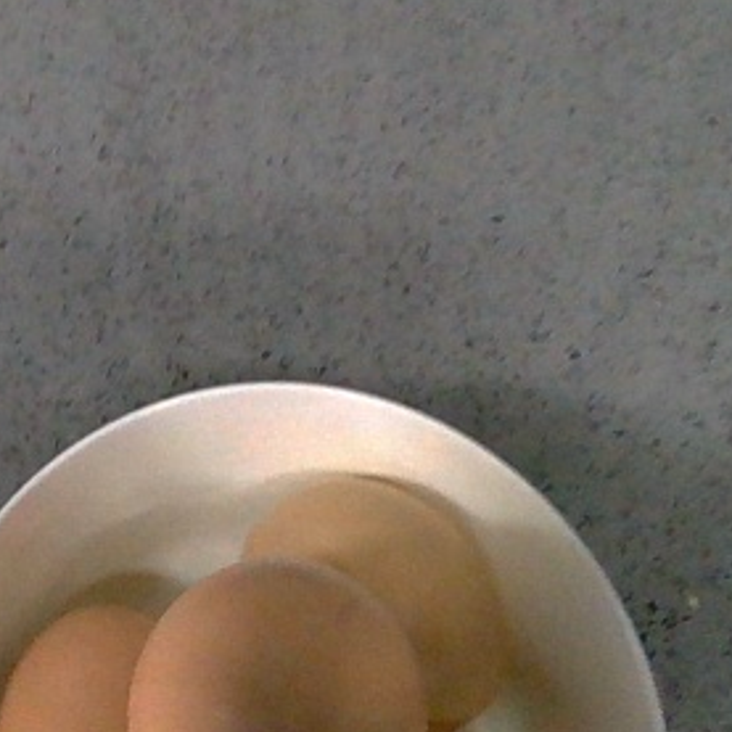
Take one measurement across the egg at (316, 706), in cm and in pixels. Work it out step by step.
True span ≈ 4.0 cm
Opposite edges: (131, 730), (422, 693)
Span in the image = √((422 - 131)² + (730 - 693)²) = 293 px
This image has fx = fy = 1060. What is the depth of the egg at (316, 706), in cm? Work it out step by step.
Distance from the camera = focal length · true span / span in the image = 1060 · 4.0 / 293 = 14.5 cm
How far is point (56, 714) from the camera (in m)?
0.171
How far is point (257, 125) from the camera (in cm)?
30.4
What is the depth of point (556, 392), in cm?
24.9
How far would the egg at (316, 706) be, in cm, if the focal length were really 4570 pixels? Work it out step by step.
Distance from the camera = focal length · true span / span in the image = 4570 · 4.0 / 293 = 62.4 cm
